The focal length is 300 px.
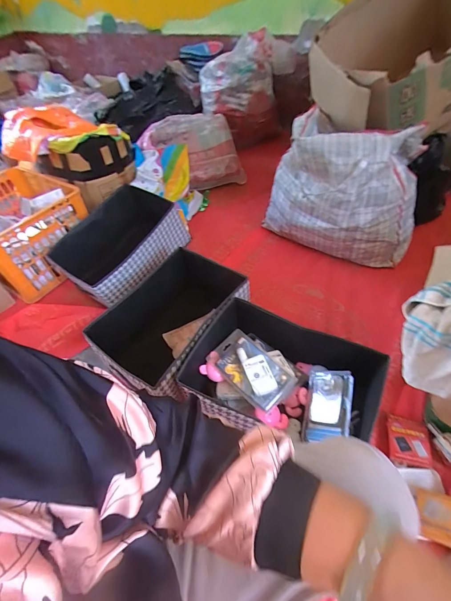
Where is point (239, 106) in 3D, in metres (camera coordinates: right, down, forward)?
(0.073, -1.038, 1.598)

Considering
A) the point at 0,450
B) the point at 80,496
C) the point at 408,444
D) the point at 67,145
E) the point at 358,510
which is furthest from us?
the point at 67,145

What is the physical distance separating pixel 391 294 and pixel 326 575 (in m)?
1.00

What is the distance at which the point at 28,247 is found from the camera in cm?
110.4

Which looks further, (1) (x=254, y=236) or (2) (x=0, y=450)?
(1) (x=254, y=236)

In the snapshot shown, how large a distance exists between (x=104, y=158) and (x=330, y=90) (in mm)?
885

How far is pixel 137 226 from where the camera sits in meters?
1.19

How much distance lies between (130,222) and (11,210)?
82.0 centimetres

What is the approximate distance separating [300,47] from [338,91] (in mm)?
750

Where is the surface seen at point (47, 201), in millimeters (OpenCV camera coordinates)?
(-724, -405, 1214)

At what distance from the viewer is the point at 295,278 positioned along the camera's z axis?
1088 mm

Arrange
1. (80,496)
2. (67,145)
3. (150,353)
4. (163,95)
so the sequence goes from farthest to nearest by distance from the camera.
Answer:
1. (163,95)
2. (67,145)
3. (150,353)
4. (80,496)

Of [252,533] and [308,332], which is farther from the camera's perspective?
[308,332]

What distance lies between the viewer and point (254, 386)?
71.4 centimetres

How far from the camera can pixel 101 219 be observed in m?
1.17

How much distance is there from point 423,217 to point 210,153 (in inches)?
38.98

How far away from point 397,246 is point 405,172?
24.5 centimetres

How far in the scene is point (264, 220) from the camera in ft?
4.19

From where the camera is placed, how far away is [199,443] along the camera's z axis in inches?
10.13

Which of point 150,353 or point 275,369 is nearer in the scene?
point 275,369

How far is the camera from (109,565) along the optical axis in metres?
0.18

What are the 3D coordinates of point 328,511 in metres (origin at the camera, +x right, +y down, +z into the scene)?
(0.072, 0.149, 0.211)

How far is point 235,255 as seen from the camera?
49.29 inches
